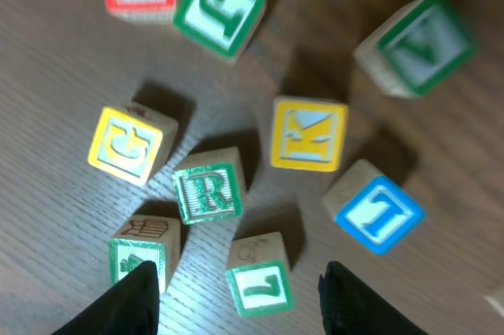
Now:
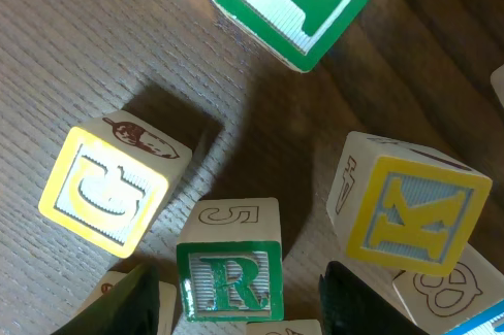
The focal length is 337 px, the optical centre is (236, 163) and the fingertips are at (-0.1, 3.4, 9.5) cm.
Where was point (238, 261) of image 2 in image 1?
[210, 178]
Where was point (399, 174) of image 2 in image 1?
[292, 110]
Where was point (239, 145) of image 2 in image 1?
[207, 115]
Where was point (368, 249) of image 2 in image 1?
[284, 159]
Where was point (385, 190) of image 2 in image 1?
[287, 120]
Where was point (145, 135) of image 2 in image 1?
[147, 113]
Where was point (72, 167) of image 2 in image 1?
[106, 132]
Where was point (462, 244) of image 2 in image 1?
[337, 148]
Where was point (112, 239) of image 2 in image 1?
[132, 174]
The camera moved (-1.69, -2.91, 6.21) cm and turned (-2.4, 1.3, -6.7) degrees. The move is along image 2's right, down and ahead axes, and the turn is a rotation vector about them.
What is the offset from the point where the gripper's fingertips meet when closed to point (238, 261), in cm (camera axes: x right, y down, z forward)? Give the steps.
In image 1: (210, 178)
Lens distortion: small
With the camera's turn undone = (210, 178) rotated by (2.4, -1.3, 6.7) degrees = (202, 160)
Shift in y = 160 - 261 = -101 px
Pixels from centre = 160 - 163 = -3 px
Depth = (focal length * move down - pixels from centre * move ahead) / shift = (337 * (-2.91) - (-3) * 6.21) / (-101) = (-980.67 - (-18.63)) / (-101) = -962.04 / (-101) = 9.5 cm
Right of the camera = (x - centre x) * depth / focal length = (238 - 236) * 9.5 / 337 = 0.1 cm
Down from the camera = (y - centre y) * depth / focal length = (261 - 163) * 9.5 / 337 = 2.8 cm
From the fingertips = (right, down, depth) - fingertips = (0.1, 2.8, 9.5) - (-0.1, 3.4, 9.5) = (0.2, -0.6, 0.0) cm
Would closing now pinch that exact spot? yes
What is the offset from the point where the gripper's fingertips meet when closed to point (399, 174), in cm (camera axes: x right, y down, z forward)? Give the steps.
In image 1: (292, 110)
Lens distortion: small
With the camera's turn undone = (292, 110) rotated by (2.4, -1.3, 6.7) degrees = (291, 102)
Shift in x = 291 - 399 = -108 px
Pixels from centre = 291 - 236 = 55 px
Depth = (focal length * move right - pixels from centre * move ahead) / shift = (337 * (-1.69) - 55 * 6.21) / (-108) = (-569.53 - 341.55) / (-108) = -911.08 / (-108) = 8.4 cm
Right of the camera = (x - centre x) * depth / focal length = (399 - 236) * 8.4 / 337 = 4.1 cm
Down from the camera = (y - centre y) * depth / focal length = (174 - 163) * 8.4 / 337 = 0.3 cm
From the fingertips = (right, down, depth) - fingertips = (4.1, 0.3, 8.4) - (-0.1, 3.4, 9.5) = (4.2, -3.1, -1.1) cm
Would closing now pinch that exact spot? no
